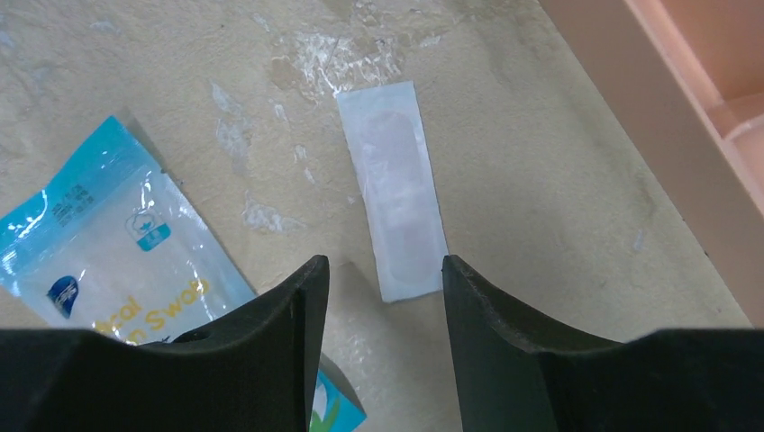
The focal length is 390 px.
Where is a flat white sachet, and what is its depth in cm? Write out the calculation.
Pixel: (396, 202)
Edge pixels: (373, 87), (421, 295)
Span in pixels = √((421 − 373)² + (295 − 87)²) = 213 px
Physical span ≈ 9.1 cm
Distance from the camera = focal length × physical span ÷ span in pixels = 390 × 9.1 ÷ 213 = 16.7 cm
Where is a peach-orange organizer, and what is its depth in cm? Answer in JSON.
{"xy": [685, 108], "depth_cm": 12.1}
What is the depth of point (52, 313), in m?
0.177
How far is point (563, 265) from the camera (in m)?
0.166
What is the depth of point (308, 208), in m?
0.170
